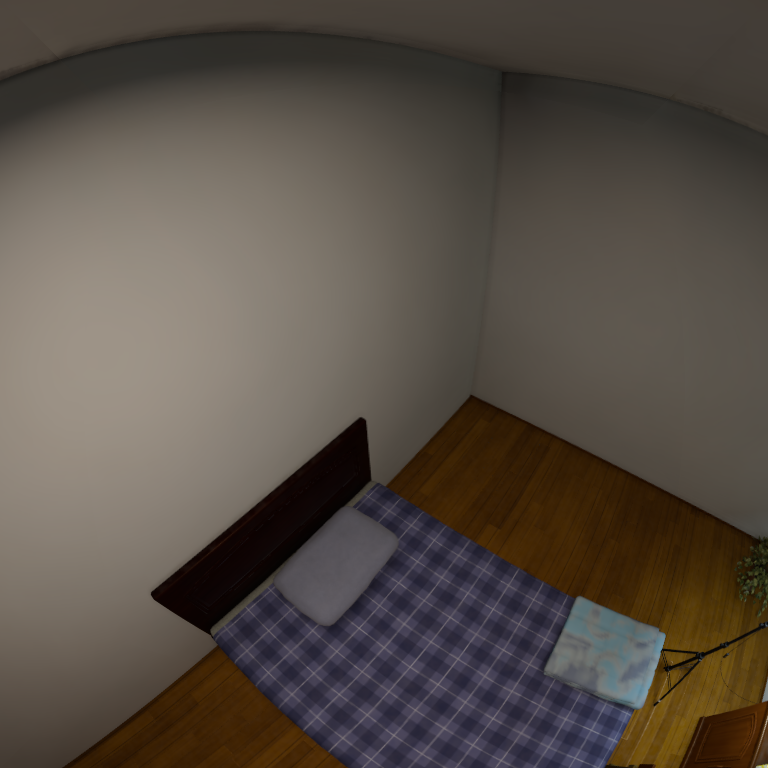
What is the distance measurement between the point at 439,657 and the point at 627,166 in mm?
2675

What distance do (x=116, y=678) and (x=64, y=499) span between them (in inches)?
47.76

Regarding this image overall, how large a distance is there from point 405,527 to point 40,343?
1.832 m

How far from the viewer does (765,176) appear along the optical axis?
1.033 meters

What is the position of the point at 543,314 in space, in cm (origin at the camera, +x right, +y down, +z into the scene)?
(110.6, -48.2, 247.0)

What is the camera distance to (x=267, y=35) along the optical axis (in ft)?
2.415

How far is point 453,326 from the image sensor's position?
248.5 cm

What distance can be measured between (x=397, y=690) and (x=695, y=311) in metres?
2.548

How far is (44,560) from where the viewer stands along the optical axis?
2.613 feet

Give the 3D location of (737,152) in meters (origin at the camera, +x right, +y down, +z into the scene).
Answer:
(1.798, -1.177, 1.084)

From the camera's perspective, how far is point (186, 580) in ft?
4.318

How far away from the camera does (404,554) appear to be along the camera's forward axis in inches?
72.68

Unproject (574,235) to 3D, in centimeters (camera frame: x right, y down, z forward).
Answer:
(116.4, -90.8, 202.2)

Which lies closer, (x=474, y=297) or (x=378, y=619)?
(x=378, y=619)

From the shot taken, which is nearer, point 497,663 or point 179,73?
point 179,73

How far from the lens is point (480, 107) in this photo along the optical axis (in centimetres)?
167.5

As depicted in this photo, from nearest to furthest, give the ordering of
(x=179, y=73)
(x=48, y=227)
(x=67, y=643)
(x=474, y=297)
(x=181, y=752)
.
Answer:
(x=48, y=227) < (x=179, y=73) < (x=67, y=643) < (x=181, y=752) < (x=474, y=297)

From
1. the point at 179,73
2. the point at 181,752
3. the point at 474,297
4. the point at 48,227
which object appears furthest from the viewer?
the point at 474,297

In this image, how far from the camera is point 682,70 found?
2.068 feet

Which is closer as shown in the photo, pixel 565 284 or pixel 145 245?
pixel 145 245

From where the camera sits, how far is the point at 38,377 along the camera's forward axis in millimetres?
685

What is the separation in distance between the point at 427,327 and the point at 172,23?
1.924m

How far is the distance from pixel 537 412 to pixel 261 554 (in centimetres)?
232.7
